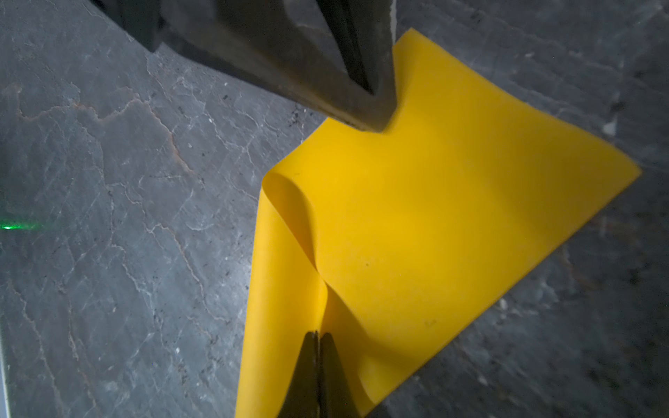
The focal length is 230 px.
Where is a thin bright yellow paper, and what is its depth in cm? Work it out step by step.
Location: (407, 219)
Opposite edges: (243, 350), (523, 103)
Span in the image = √((523 − 243)² + (350 − 103)²) = 373 px
Physical span ≈ 15.0 cm
Distance = focal length × physical span / span in the image = 230 × 15.0 / 373 = 9.2 cm
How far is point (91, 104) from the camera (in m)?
0.179
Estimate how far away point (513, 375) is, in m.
0.078
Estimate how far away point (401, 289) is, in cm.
9.1
